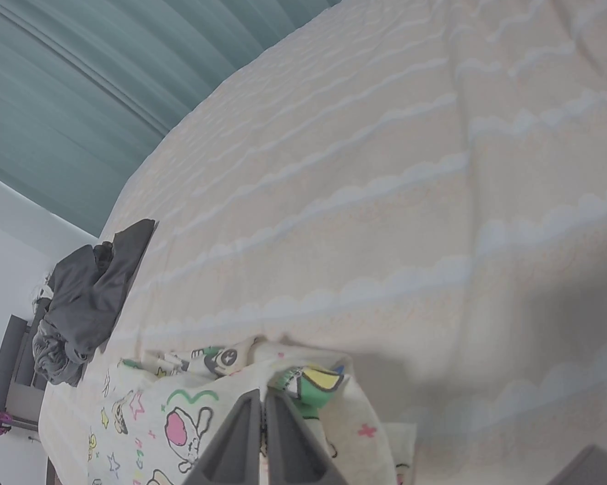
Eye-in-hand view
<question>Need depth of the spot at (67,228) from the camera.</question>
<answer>Along the camera's viewing axis, the spot at (67,228) is 168.8 centimetres out.</answer>
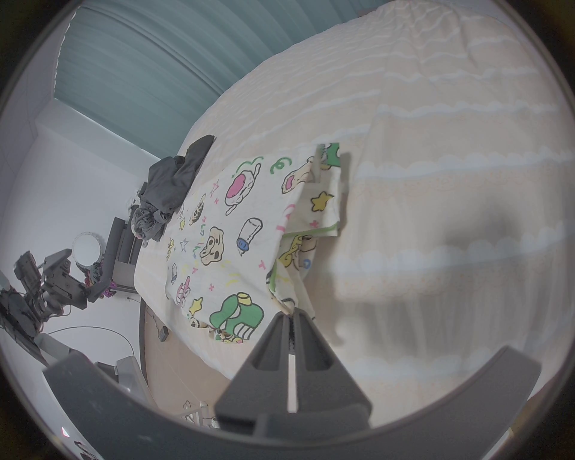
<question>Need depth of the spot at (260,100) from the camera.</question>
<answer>Along the camera's viewing axis, the spot at (260,100) is 35.1 centimetres out.</answer>
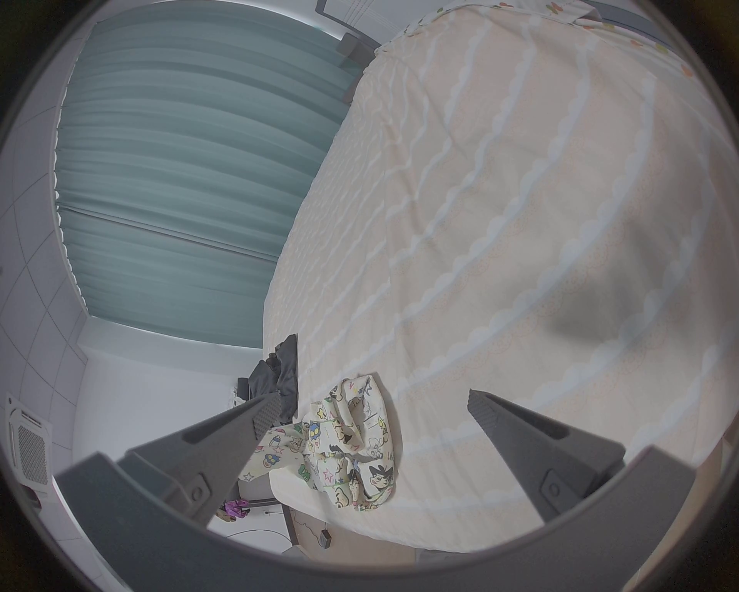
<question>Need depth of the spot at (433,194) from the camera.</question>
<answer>Along the camera's viewing axis, the spot at (433,194) is 25.7 centimetres out.</answer>
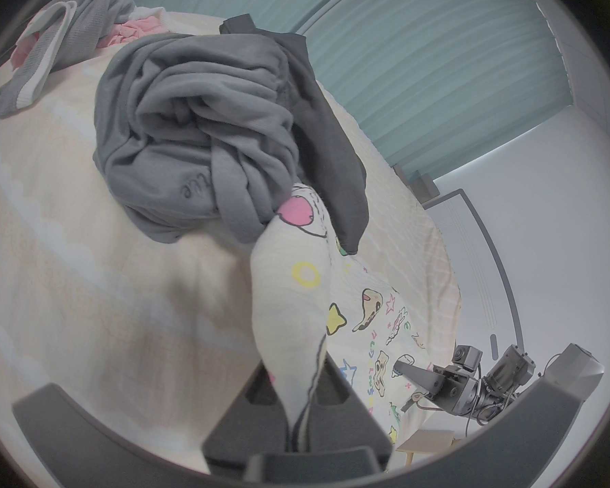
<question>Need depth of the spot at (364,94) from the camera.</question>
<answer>Along the camera's viewing axis, the spot at (364,94) is 106.0 centimetres out.</answer>
